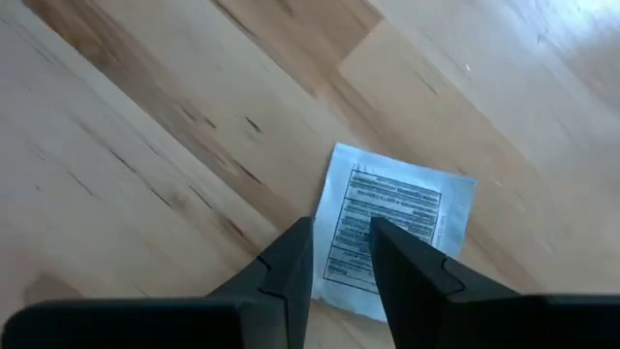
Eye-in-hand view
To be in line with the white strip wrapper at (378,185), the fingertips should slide 1.3cm to the right.
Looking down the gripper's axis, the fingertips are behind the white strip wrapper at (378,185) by 1.3cm.
